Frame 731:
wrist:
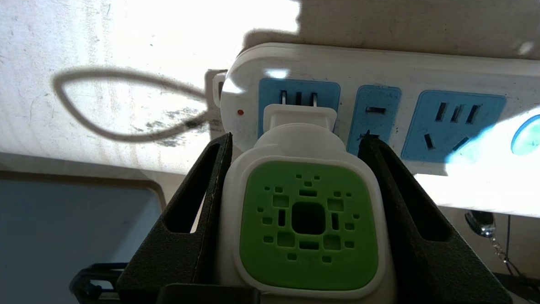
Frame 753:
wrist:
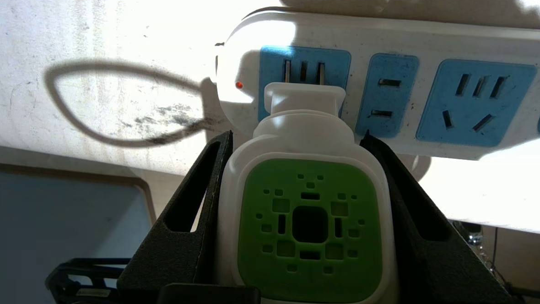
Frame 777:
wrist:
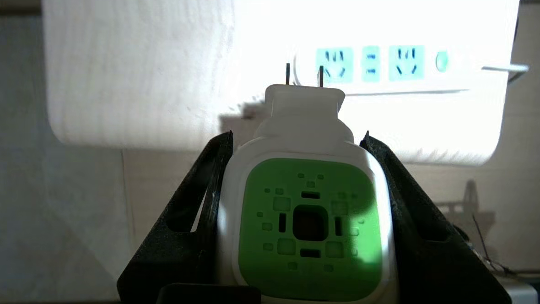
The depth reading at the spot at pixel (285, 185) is 8 cm.
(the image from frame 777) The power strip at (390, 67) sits 30 cm from the camera.
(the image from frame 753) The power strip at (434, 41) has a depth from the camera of 12 cm.
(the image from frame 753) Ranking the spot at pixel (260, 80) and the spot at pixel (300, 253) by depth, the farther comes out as the spot at pixel (260, 80).
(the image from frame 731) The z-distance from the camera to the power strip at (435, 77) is 13 cm.
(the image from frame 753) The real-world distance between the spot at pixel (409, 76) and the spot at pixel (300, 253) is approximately 9 cm.
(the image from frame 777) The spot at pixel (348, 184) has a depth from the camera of 8 cm.
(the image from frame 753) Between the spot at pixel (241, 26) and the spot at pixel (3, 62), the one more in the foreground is the spot at pixel (241, 26).
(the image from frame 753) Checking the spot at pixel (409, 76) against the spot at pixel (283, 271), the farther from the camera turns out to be the spot at pixel (409, 76).
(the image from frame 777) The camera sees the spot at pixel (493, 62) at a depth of 31 cm.
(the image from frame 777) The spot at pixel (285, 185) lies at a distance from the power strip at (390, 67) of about 27 cm.
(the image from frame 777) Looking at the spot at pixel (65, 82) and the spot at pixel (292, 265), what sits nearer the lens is the spot at pixel (292, 265).
